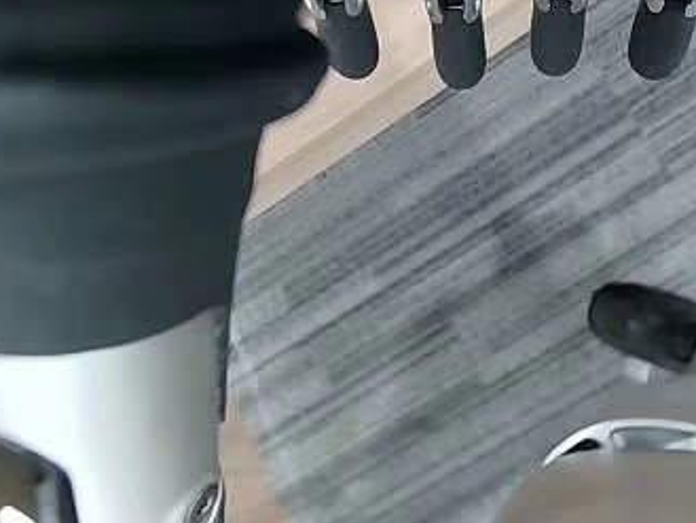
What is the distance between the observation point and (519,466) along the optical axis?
2.058ft

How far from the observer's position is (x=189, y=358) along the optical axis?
7.4cm

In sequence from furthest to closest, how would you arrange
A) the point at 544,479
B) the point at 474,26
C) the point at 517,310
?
the point at 517,310, the point at 544,479, the point at 474,26

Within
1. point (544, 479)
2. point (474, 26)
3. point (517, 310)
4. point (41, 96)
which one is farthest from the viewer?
point (517, 310)

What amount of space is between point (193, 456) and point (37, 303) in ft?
0.11

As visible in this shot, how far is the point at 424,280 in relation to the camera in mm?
680

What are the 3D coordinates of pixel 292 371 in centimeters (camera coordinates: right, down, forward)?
(-5.6, 11.4, 72.7)

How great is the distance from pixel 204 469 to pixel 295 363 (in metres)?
0.65

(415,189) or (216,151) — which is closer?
(216,151)

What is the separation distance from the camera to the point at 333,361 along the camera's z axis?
710 mm

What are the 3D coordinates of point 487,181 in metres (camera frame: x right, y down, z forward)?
(0.142, -0.082, 0.664)

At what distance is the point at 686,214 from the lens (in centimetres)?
58.5

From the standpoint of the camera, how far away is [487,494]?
0.64 m

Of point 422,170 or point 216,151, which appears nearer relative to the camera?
point 216,151

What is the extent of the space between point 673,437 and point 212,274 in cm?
18.0

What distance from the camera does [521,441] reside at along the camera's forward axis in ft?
2.06

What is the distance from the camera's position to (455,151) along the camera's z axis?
26.76 inches

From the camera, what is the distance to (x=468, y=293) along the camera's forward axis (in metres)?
0.66

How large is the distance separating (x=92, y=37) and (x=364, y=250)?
26.08 inches

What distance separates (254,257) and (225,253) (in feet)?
2.27

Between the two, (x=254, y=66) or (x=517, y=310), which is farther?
(x=517, y=310)

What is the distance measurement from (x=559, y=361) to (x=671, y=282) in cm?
12.6

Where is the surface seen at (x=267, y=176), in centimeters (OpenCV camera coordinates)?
(-8.2, -8.9, 70.2)
